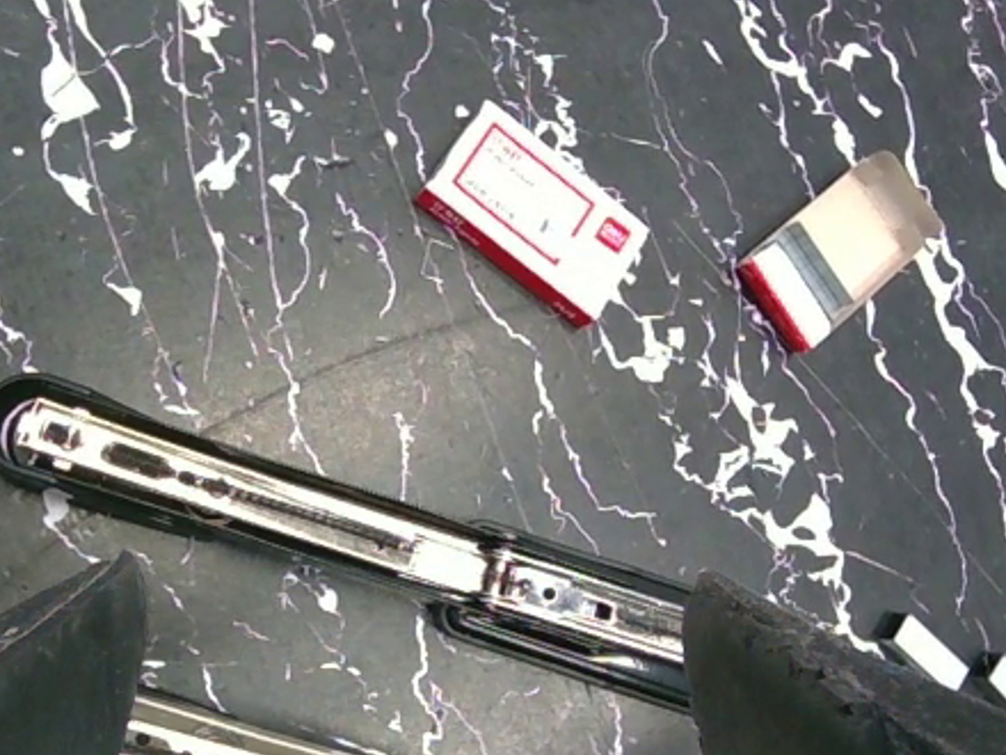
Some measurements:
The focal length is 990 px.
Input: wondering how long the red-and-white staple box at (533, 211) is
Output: It's about 6.8 centimetres long.
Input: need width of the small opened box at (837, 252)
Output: I'd say 4.1 centimetres.
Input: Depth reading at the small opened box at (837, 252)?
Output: Estimated at 34.9 centimetres.
